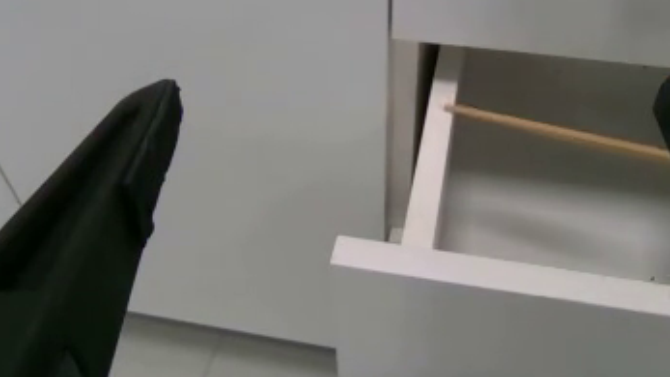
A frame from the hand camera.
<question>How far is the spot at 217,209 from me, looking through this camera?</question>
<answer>57.6 cm</answer>
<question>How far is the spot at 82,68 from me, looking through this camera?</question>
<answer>49.3 cm</answer>
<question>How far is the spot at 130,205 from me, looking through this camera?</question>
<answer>10.5 cm</answer>
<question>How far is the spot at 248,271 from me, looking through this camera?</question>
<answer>63.4 cm</answer>
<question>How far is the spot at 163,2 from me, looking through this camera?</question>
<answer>43.1 cm</answer>
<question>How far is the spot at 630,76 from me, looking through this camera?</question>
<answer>61.7 cm</answer>
